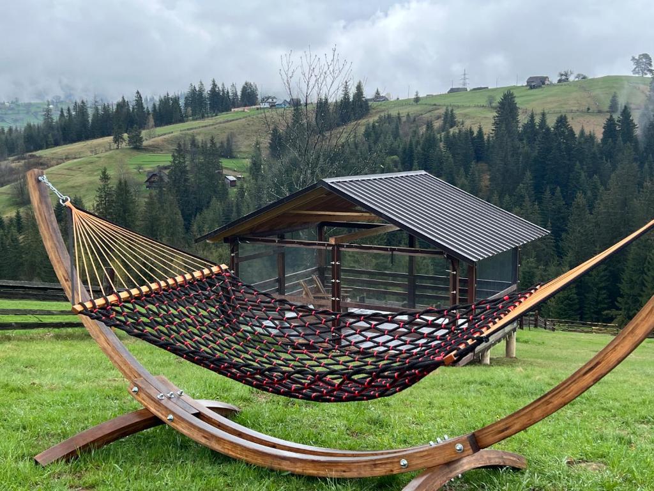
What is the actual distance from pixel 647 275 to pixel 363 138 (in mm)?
41228

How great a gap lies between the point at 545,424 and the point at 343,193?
6.28m

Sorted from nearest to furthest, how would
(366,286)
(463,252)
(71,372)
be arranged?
(71,372) < (463,252) < (366,286)

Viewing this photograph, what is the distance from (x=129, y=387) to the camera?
3.75 meters

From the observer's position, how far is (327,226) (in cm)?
1329

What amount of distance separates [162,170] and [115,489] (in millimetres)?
72707

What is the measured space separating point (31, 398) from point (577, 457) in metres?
3.92

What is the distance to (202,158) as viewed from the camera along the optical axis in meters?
68.5

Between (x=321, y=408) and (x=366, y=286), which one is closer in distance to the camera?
(x=321, y=408)

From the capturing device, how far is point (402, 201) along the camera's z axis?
446 inches

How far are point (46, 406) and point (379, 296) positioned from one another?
8.65 meters

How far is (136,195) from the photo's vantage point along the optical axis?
54.3 meters

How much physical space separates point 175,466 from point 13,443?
40.8 inches

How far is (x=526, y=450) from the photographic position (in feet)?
12.8

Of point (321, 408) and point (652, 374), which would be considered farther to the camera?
point (652, 374)

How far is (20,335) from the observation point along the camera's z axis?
10.1 m

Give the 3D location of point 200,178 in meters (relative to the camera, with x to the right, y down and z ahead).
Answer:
(-12.56, -6.64, 62.41)

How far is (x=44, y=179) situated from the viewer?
4.28 meters

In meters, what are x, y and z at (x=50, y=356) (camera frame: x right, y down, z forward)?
(-3.35, 1.34, 7.59)

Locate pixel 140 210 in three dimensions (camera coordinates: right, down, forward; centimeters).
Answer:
(-1513, -288, 5094)

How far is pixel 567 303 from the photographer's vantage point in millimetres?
35125

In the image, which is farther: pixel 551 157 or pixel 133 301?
pixel 551 157

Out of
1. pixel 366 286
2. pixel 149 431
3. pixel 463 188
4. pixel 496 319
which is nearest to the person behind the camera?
pixel 496 319
